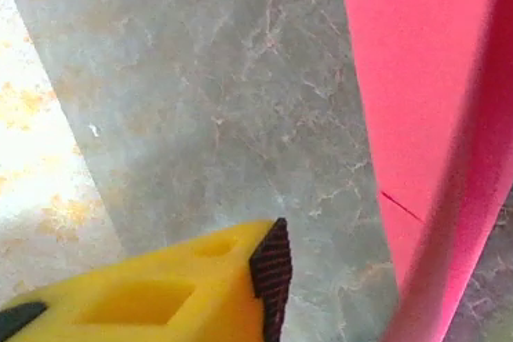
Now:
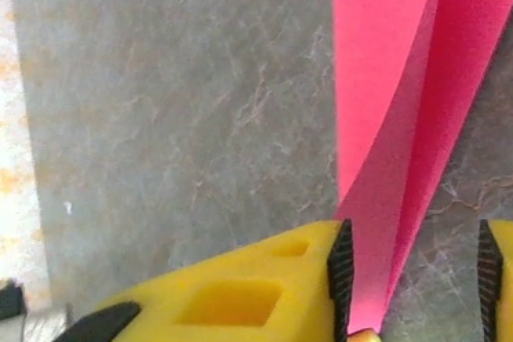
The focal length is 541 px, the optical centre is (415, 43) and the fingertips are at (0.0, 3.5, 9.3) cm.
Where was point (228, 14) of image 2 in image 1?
out of view
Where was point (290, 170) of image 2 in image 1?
[331, 117]
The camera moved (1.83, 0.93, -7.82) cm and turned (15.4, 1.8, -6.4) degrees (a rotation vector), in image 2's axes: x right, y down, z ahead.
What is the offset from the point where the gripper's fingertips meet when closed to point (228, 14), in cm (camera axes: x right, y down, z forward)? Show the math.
Match in image 1: out of view, so can't triangulate
Estimated depth ≈ 26.9 cm
Right of the camera = (x − centre x) × depth ÷ focal length = (228 − 415) × 26.9 ÷ 541 = -9.3 cm
Down from the camera = (y − centre y) × depth ÷ focal length = (14 − 43) × 26.9 ÷ 541 = -1.4 cm
Offset = (right, down, depth) − fingertips = (-9.3, -1.4, 26.9) − (0.0, 3.5, 9.3) = (-9.3, -4.9, 17.6) cm
Between the fingers? no
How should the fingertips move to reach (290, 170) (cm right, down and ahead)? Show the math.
Match in image 1: (331, 117)
Lens distortion: small
Without the rotation = (331, 117) rotated by (-15.4, -1.8, 6.4) degrees = (289, 263)
Parallax in y = 263 − 170 = 93 px
Pixels from centre = 263 − 43 = 220 px
Depth = (focal length × move down − pixels from centre × move ahead) ÷ parallax = (541 × 0.93 − 220 × (-7.82)) ÷ 93 = (503.13 − (-1720.4)) ÷ 93 = 2223.53 ÷ 93 = 23.9 cm
Right of the camera = (x − centre x) × depth ÷ focal length = (290 − 415) × 23.9 ÷ 541 = -5.5 cm
Down from the camera = (y − centre y) × depth ÷ focal length = (170 − 43) × 23.9 ÷ 541 = 5.6 cm
Offset = (right, down, depth) − fingertips = (-5.5, 5.6, 23.9) − (0.0, 3.5, 9.3) = (-5.5, 2.1, 14.6) cm
Between the fingers? no
